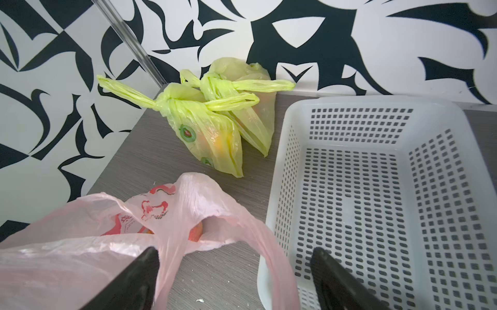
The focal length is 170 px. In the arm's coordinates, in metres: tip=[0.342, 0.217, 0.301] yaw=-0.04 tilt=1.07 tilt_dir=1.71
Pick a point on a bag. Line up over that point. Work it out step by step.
Bag: pixel (237, 72)
Spot straight below the gripper: (287, 272)
Error right in the picture: about -0.054 m
Error up in the picture: about 0.390 m
Picture right, in the arm's axes = (cos(yaw), sin(yaw)) = (cos(-0.04), sin(-0.04)) = (0.999, -0.040)
Picture up, in the arm's axes = (-sin(yaw), cos(yaw)) = (0.040, 0.999)
Move = error right * picture right + error up * picture up = -0.054 * (0.999, -0.040) + 0.390 * (0.040, 0.999) = (-0.038, 0.392) m
Goal = tip + move = (0.342, 0.217) + (-0.038, 0.392) = (0.304, 0.609) m
Length of the move = sqrt((-0.038)^2 + 0.392^2) = 0.394 m
Lined up before the move (within 0.02 m)? 0.394 >= 0.02, so no
